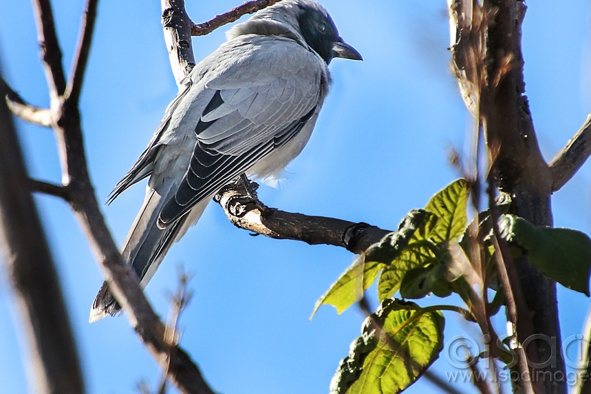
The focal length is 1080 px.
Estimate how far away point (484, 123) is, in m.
0.418
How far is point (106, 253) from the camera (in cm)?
43.1
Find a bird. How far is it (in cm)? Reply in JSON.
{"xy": [230, 127], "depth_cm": 80.3}
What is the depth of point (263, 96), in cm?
83.7
